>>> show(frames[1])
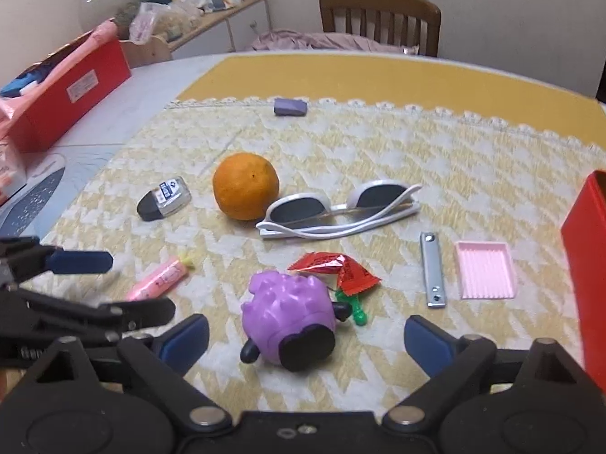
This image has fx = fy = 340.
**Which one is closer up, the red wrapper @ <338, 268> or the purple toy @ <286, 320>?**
the purple toy

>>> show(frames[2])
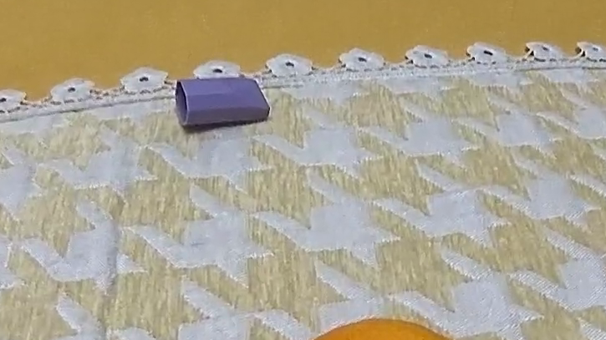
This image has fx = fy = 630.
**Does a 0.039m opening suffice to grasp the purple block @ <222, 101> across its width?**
yes

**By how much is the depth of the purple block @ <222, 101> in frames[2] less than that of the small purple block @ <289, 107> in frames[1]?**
0.119m

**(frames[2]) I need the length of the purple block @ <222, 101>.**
0.039m

